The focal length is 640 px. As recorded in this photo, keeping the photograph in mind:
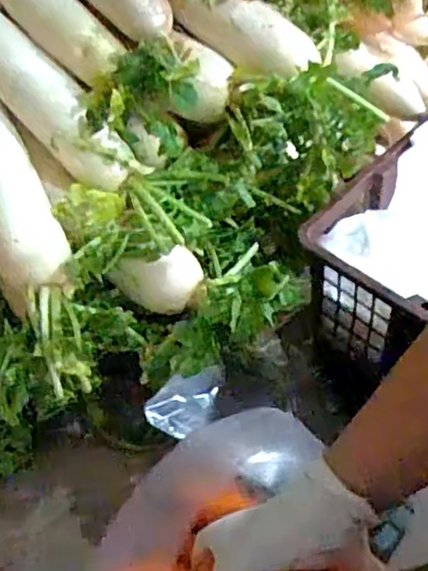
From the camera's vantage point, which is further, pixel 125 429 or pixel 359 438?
pixel 125 429

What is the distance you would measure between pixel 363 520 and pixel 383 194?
1.255 ft

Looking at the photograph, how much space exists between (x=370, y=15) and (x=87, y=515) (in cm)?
69.2

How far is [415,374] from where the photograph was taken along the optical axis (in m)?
0.438

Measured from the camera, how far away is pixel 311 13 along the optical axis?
773 millimetres

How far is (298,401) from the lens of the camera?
723mm

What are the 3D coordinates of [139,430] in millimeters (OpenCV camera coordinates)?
(-84, 163, 722)

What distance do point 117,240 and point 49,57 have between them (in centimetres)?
18.4

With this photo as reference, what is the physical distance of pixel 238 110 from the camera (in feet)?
2.101

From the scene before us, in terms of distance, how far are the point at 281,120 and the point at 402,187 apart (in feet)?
0.568

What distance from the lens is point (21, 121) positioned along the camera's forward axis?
2.035 feet

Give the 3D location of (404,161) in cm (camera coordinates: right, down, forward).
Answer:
(21.2, -13.7, 71.4)

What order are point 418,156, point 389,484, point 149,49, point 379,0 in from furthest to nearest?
point 379,0
point 418,156
point 149,49
point 389,484

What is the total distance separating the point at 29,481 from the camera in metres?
0.684

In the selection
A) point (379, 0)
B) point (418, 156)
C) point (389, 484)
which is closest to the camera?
point (389, 484)

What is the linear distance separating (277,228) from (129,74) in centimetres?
22.2

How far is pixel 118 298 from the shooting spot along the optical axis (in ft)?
2.019

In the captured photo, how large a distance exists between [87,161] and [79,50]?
0.342 feet

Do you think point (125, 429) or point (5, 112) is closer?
point (5, 112)

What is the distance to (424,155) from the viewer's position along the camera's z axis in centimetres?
71.7

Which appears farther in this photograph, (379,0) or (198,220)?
(379,0)

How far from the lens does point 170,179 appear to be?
0.624 meters

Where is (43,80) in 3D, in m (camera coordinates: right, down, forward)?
(-0.157, -0.189, 0.605)
